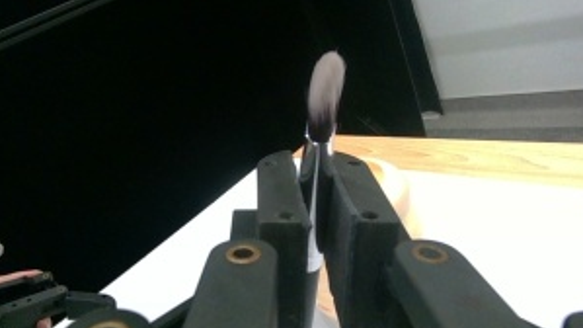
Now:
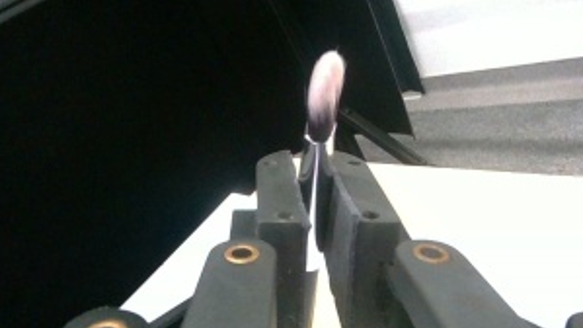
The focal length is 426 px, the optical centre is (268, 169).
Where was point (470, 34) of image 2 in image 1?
[489, 61]
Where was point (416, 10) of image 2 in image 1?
[440, 35]
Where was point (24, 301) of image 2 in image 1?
[71, 255]
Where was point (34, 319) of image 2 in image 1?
[77, 272]
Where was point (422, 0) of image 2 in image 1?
[445, 25]
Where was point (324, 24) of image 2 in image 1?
[354, 39]
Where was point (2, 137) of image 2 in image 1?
[71, 110]
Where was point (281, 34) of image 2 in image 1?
[315, 45]
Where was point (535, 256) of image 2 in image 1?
[490, 179]
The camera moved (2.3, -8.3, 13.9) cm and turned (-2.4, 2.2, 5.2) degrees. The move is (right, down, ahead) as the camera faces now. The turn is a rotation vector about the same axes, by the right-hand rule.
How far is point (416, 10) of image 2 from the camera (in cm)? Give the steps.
Same point in image 1: (440, 35)
Lens distortion: small
Corrected for the turn = (440, 35) rotated by (2.4, -2.2, -5.2) degrees = (410, 3)
Parallax in y = 3 - 10 = -7 px, too small to triangulate
Depth by eye ~ 165.6 cm
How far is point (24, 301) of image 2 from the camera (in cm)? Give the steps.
Same point in image 1: (71, 255)
Lens distortion: small
Corrected for the turn = (71, 255) rotated by (2.4, -2.2, -5.2) degrees = (61, 256)
Parallax in y = 256 - 301 = -45 px
Pixels from centre = 256 - 169 = 87 px
Depth = (focal length * move down - pixels from centre * move ahead) / parallax = (426 * (-8.3) - 87 * 13.9) / (-45) = (-3535.8 - 1209.3) / (-45) = -4745.1 / (-45) = 105.4 cm
